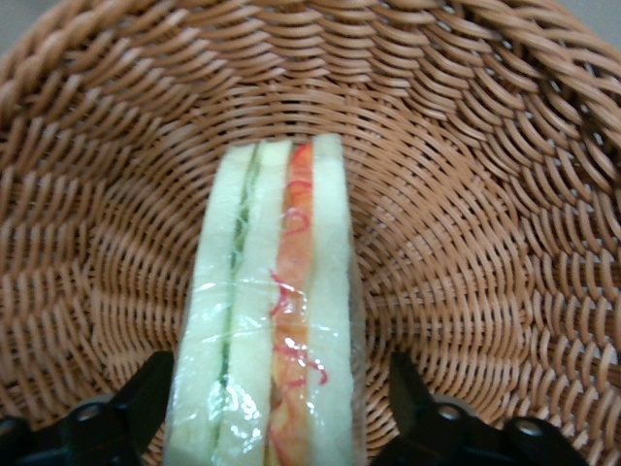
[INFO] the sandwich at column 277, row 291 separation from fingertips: 65 millimetres
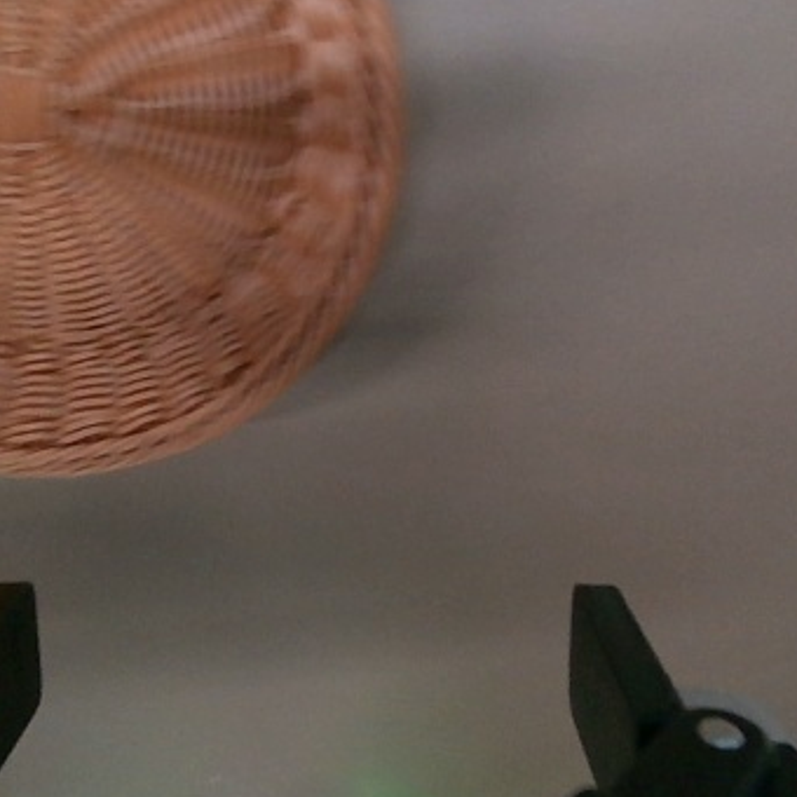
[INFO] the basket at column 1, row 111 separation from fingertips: 272 millimetres
